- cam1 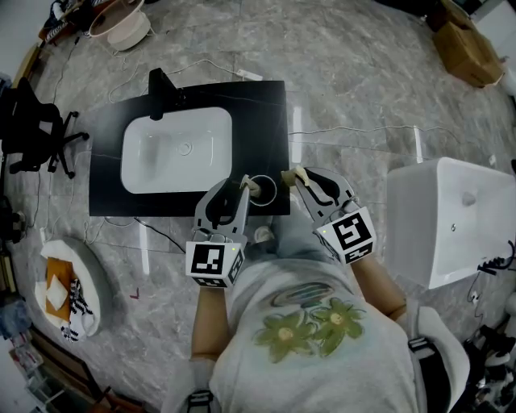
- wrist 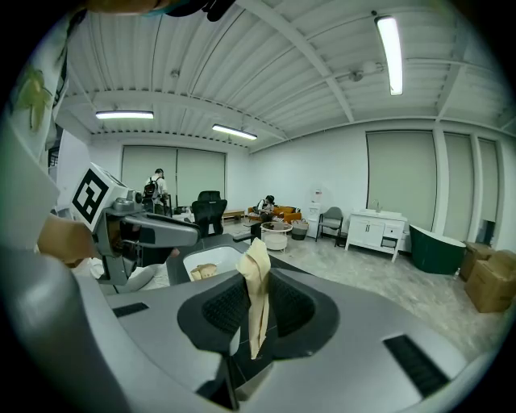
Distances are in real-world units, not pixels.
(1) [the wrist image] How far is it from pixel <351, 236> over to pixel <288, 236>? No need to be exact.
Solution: Approx. 1.5 metres.
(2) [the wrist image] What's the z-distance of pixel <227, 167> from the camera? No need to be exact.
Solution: Approx. 4.8 metres.
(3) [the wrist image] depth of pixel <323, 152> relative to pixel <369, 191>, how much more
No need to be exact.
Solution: Approx. 0.7 metres.
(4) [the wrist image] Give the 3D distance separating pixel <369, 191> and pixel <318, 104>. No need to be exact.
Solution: Approx. 2.3 metres.
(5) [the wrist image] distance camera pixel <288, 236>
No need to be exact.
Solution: Approx. 3.2 metres.
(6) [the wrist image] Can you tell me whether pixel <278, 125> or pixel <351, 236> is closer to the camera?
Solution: Pixel <351, 236>.
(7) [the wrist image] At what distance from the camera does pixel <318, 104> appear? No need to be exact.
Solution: Approx. 2.0 metres.
